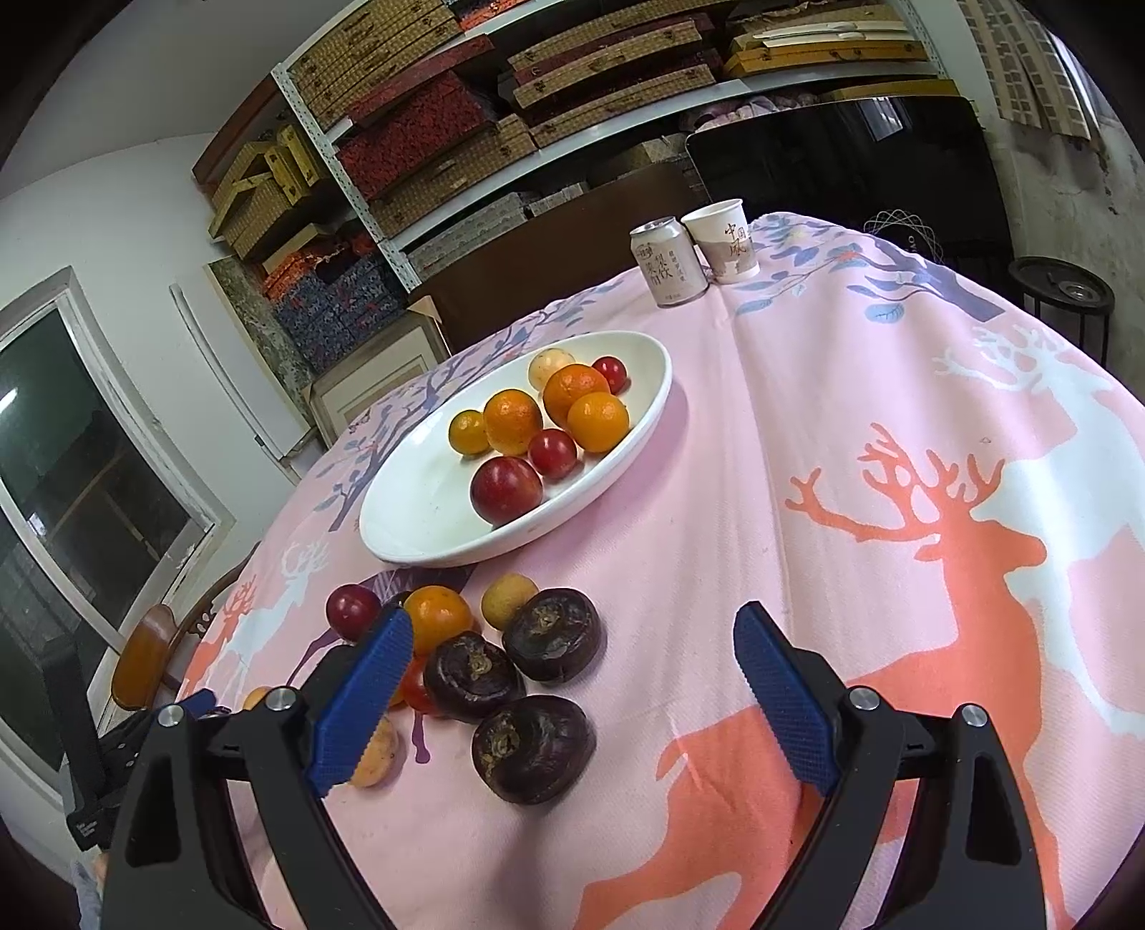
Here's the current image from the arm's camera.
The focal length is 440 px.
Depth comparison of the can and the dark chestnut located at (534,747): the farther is the can.
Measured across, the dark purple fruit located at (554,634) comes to 4.0 centimeters.
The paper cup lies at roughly 37.6 centimeters from the camera.
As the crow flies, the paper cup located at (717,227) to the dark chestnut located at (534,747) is 45.8 centimeters.
